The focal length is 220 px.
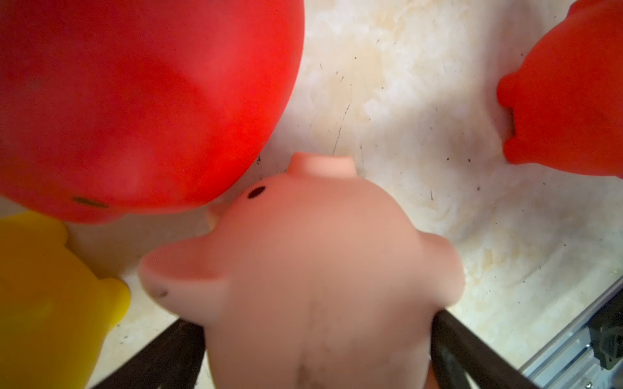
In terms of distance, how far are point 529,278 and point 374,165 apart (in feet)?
0.717

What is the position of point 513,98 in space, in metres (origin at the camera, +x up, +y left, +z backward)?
(0.075, -0.168, -0.184)

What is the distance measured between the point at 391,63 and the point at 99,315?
225 mm

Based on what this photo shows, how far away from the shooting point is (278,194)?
8.0 cm

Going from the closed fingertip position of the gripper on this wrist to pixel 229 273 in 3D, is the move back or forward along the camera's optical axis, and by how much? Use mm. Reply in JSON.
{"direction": "back", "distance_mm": 29}

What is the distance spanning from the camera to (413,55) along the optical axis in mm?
171

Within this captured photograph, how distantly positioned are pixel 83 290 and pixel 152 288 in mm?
65

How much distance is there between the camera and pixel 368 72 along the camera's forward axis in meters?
0.162

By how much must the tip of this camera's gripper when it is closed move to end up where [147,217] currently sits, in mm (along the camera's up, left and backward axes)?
(37, 101, -36)

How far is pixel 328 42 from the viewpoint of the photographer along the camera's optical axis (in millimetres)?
152

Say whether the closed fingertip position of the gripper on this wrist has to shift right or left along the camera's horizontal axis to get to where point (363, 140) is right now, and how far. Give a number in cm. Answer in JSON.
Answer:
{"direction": "right", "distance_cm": 3.7}

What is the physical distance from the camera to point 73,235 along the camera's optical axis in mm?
122

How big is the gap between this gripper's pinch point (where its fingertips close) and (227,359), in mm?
39

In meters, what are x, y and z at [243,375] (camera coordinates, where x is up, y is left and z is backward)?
(-0.051, 0.021, -0.064)

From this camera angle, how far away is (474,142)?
194 mm

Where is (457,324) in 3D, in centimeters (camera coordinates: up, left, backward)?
(-4.5, -5.2, -7.9)

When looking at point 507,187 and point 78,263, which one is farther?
point 507,187

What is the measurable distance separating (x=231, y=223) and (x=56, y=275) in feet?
0.258

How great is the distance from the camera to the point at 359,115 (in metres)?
0.163

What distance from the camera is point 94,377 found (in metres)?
0.133

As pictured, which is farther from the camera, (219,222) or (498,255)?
(498,255)

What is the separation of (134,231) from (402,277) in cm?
14.8

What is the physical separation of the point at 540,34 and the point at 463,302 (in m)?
0.248

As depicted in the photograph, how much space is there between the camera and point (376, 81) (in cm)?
16.4

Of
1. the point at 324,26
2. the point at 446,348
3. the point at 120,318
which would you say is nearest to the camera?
the point at 446,348

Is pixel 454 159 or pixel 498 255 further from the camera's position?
pixel 498 255

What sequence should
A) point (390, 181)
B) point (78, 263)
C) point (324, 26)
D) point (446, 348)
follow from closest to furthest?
point (446, 348)
point (78, 263)
point (324, 26)
point (390, 181)
